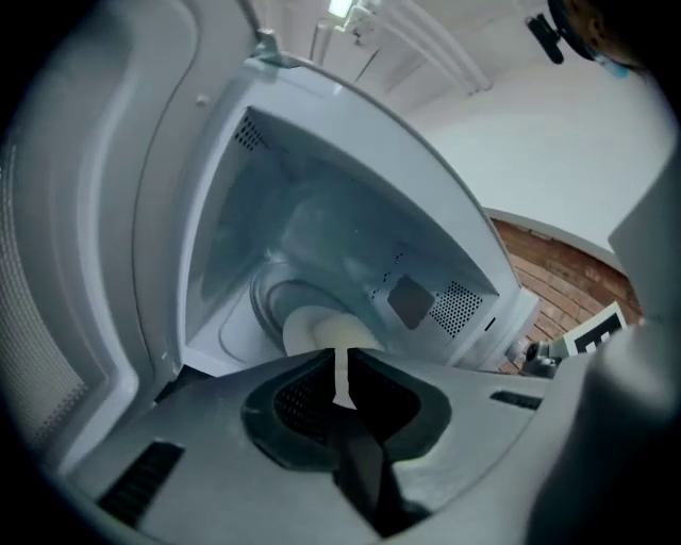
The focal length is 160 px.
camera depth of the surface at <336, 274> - 15.9 in.
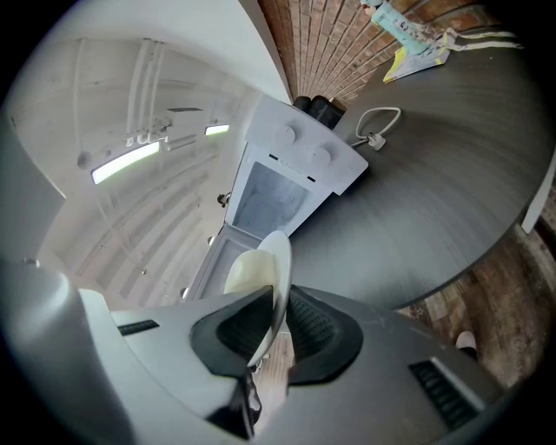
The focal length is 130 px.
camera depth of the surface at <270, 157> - 11.4 in.
